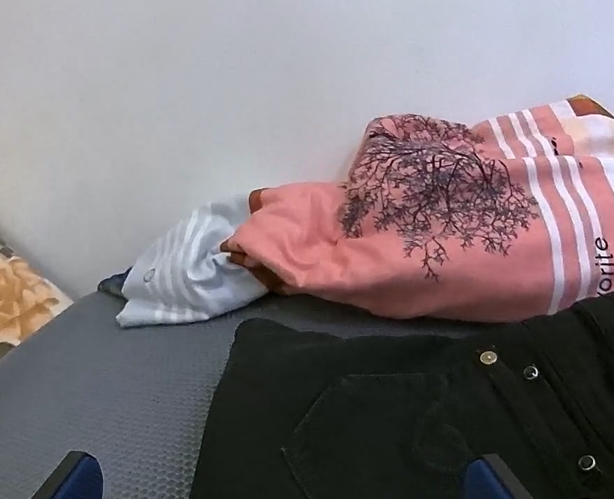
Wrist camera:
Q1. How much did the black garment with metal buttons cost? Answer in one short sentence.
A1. The photo can't show what the black garment cost.

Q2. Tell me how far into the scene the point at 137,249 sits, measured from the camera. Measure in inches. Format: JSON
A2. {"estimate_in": 21.9}

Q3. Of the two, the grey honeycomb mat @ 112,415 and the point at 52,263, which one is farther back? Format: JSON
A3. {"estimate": "point at 52,263"}

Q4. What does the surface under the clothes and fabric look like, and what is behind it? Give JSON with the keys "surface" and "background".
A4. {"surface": "dark grey, textured surface", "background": "plain pale wall"}

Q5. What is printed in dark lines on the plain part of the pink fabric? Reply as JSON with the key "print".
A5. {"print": "bare tree branches"}

